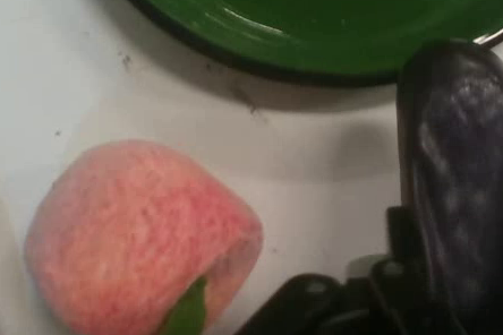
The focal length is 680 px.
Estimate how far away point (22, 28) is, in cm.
28.0
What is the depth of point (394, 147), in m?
0.273
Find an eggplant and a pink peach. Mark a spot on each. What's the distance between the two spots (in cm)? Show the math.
Eggplant: pixel (462, 161), depth ~ 16.6 cm
Pink peach: pixel (138, 247), depth ~ 20.2 cm
Gap across the image ~ 9.3 cm
Depth gap = 20.2 - 16.6 = 3.6 cm
Straight-line distance = sqrt(gap across the image**2 + depth gap**2) = sqrt(9.3**2 + 3.6**2) = 10.0 cm
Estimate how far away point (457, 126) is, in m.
0.168
